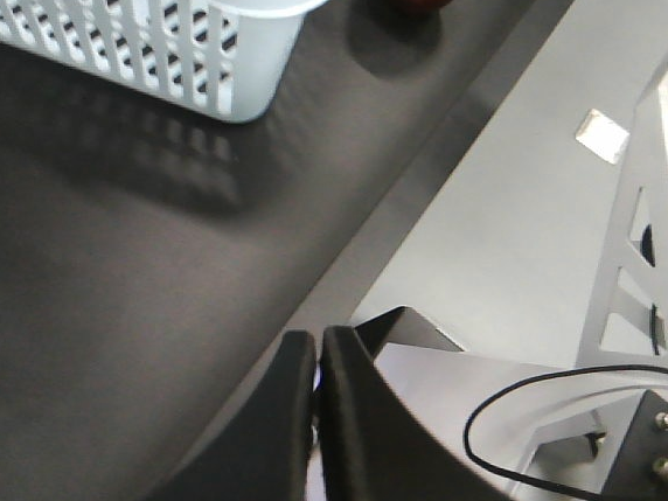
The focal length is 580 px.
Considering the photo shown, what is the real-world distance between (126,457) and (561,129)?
1378 mm

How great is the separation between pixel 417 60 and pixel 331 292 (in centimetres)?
24.3

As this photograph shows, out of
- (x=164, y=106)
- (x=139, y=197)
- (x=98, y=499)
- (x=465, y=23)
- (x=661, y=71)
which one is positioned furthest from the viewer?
(x=465, y=23)

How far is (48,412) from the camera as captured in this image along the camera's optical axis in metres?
0.302

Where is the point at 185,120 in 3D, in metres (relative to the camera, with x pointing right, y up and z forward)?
(-0.101, 0.088, 0.387)

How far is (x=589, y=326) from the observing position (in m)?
0.514

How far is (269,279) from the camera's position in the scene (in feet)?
1.176

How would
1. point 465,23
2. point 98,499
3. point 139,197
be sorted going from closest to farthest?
point 98,499 → point 139,197 → point 465,23

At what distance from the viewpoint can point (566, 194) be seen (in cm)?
135.6

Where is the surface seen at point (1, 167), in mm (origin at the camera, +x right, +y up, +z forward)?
(-201, 50, 346)

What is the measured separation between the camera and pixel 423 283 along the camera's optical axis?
4.001 feet

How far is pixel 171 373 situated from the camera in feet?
1.063

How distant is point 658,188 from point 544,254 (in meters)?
0.933

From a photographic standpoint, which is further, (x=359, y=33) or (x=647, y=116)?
(x=359, y=33)

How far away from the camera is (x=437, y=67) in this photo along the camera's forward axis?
458 mm

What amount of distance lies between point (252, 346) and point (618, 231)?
303 millimetres

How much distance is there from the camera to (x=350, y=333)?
0.116 meters

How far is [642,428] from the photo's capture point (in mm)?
336

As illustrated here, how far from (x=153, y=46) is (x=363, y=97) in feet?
0.541

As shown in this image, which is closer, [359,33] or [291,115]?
[291,115]

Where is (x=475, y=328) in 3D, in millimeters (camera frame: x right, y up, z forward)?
(292, -160, 1205)

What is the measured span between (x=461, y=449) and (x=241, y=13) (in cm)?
26.7

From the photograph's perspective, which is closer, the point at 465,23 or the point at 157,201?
the point at 157,201
